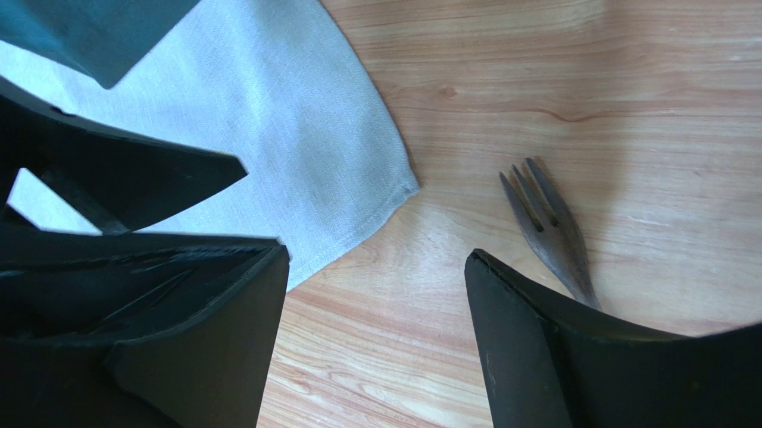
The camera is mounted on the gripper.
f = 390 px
In the left-right direction, how far is the fork from the fingers? A rough figure will do.
Estimate: 82 mm right.
How far ahead, along the approach direction, is the fork from the gripper fingers? A rough figure will do.
Still 28 mm.
